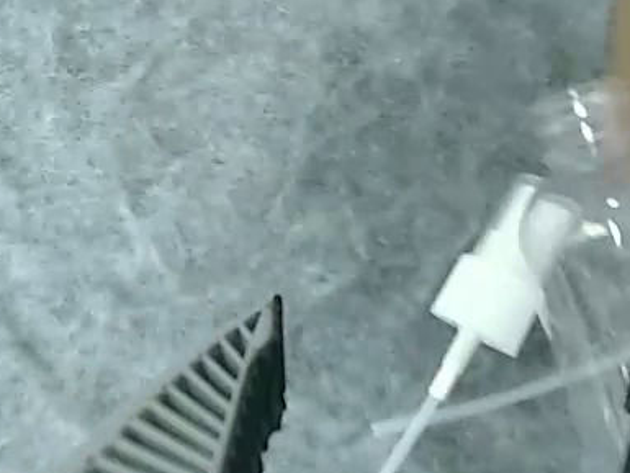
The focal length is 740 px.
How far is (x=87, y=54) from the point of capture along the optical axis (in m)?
0.18

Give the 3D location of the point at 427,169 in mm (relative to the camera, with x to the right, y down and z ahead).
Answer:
(28, -16, 179)

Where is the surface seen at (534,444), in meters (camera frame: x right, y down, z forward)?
(0.053, 0.051, 0.177)

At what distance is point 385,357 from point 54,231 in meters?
0.09

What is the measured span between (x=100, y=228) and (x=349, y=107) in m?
0.07

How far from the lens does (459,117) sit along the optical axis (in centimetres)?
17.9

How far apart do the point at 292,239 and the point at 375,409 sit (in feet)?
0.15

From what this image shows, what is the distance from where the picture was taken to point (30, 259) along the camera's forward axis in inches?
7.31

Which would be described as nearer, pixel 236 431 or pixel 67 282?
pixel 236 431

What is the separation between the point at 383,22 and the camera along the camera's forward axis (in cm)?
17.9

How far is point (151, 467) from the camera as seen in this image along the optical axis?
0.10 metres

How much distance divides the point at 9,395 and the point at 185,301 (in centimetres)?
4.9

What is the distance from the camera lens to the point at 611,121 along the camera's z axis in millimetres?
173

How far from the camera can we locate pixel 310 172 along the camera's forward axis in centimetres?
18.0

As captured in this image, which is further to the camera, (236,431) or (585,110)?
(585,110)

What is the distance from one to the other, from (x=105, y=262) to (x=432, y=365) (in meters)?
0.08

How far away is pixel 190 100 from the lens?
0.18 metres

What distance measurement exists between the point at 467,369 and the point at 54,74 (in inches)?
4.86

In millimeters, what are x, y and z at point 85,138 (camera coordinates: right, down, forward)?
(-55, -24, 185)

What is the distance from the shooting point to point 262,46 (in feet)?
0.59

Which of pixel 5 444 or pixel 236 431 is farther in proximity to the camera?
pixel 5 444
